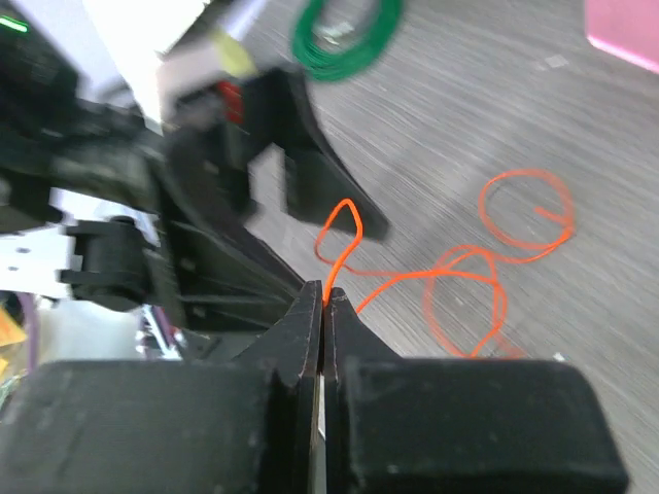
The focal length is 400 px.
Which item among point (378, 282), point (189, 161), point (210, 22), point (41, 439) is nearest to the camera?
point (41, 439)

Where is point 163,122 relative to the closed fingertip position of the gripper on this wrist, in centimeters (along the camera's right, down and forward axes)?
(-7.1, -7.2, 2.6)

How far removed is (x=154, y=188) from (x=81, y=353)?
0.603m

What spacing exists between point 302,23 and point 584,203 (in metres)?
0.383

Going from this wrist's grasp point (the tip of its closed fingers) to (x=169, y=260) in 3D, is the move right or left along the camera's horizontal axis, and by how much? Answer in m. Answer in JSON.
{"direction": "left", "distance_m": 0.066}

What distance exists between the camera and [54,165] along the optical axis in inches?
7.98

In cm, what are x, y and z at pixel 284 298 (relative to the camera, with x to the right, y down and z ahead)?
(-2.2, 2.4, 18.8)

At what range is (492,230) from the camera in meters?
0.326

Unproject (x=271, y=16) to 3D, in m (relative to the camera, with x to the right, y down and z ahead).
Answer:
(-0.084, -0.324, 0.564)

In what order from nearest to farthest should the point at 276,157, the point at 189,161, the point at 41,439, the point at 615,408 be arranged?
the point at 41,439
the point at 189,161
the point at 615,408
the point at 276,157

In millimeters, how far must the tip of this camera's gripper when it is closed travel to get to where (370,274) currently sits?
232

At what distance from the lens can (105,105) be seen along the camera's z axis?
0.212 meters

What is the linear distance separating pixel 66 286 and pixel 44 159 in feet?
0.738

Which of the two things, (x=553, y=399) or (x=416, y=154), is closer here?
(x=553, y=399)

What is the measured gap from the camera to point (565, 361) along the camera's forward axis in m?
0.277

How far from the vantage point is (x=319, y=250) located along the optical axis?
0.417m

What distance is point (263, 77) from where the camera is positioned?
0.735 ft

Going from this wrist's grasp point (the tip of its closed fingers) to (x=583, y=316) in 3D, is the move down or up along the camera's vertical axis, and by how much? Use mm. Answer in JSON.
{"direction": "down", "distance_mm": 31}

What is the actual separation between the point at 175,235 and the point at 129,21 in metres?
0.086

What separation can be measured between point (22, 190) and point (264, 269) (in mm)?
156

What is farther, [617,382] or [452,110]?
[452,110]

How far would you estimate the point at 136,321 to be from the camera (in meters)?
0.567

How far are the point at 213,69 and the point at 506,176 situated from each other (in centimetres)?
24.3

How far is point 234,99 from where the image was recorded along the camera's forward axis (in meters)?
0.205

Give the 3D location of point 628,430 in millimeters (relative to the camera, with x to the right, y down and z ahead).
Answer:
(187, 116, 250)

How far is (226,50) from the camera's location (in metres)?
0.482

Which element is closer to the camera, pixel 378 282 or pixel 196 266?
pixel 196 266
